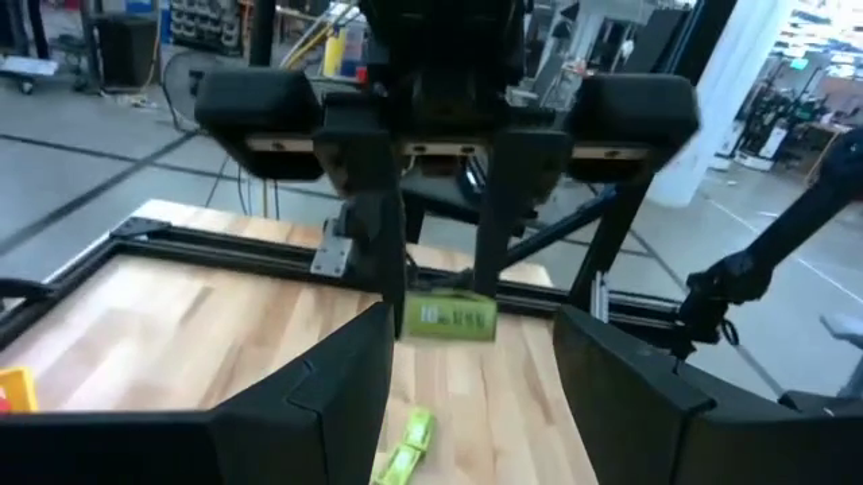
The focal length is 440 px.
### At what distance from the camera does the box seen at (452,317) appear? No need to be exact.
roughly 0.14 m

